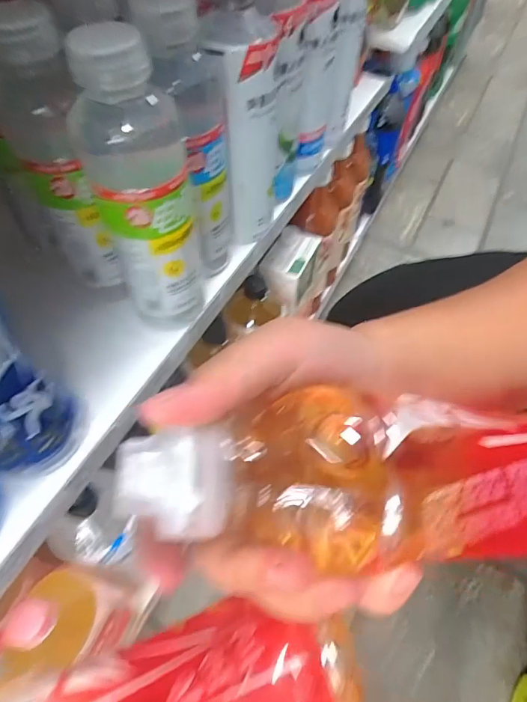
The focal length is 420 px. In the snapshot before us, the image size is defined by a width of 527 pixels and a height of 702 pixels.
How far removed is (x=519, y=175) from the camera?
1.232 m

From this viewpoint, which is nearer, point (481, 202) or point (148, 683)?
point (148, 683)

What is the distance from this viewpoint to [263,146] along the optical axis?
0.368m

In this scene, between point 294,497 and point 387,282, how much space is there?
32.8 cm

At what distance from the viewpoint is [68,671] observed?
6.35 inches

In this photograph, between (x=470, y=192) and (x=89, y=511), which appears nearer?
(x=89, y=511)

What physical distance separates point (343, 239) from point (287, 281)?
223mm

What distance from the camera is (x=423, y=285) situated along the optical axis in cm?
42.4

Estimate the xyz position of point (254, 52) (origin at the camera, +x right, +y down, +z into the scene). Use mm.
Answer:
(-7, -209, 296)

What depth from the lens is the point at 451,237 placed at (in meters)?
1.082

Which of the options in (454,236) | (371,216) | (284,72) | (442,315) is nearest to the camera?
(442,315)

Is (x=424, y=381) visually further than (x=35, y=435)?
No

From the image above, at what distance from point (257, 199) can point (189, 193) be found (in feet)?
0.336

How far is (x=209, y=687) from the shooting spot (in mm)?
159

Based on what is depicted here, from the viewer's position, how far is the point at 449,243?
3.541 ft

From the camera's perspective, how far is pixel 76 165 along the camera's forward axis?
277 mm

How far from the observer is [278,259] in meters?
0.599

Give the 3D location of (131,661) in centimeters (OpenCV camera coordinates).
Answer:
(-5.3, 12.3, 16.8)

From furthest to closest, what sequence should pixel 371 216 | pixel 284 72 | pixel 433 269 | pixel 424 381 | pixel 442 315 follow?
pixel 371 216, pixel 433 269, pixel 284 72, pixel 442 315, pixel 424 381

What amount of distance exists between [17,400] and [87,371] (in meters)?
0.107

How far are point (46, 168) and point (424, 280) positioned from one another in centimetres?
33.9

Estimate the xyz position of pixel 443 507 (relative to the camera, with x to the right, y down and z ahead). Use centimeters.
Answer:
(6.0, 5.2, 14.1)

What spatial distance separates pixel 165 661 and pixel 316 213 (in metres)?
0.573
